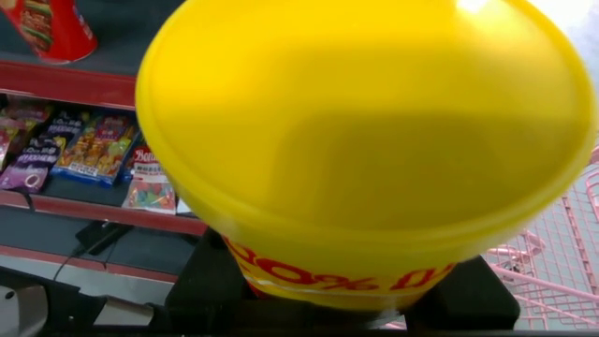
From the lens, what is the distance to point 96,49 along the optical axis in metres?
0.372

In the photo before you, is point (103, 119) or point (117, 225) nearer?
point (103, 119)

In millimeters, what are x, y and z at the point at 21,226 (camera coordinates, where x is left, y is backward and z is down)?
(979, -1087, 202)

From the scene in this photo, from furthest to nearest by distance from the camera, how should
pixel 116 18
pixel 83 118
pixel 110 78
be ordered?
1. pixel 83 118
2. pixel 116 18
3. pixel 110 78

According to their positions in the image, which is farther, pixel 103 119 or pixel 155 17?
pixel 103 119

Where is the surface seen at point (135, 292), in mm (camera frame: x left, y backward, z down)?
(551, -1042, 421)

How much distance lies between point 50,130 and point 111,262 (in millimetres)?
491

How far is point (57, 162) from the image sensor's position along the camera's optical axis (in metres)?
0.747

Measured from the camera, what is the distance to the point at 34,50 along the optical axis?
13.65 inches

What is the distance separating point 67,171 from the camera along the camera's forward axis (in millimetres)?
732

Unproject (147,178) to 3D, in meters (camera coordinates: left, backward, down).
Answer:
(0.352, -0.721, 0.022)

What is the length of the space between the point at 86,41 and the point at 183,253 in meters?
0.858

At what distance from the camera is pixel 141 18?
1.355 feet

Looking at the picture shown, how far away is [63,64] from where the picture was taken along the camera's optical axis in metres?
0.356

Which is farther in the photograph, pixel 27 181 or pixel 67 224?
pixel 67 224

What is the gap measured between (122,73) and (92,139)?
532 millimetres

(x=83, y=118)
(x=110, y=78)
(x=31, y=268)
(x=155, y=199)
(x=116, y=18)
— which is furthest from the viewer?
(x=31, y=268)

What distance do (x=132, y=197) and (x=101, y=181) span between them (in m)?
0.088

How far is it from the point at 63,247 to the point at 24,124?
46.5cm

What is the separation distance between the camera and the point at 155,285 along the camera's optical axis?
1.051 metres

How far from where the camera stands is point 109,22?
40.7 cm

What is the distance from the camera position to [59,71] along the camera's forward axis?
0.354 meters

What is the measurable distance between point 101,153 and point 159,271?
489 mm
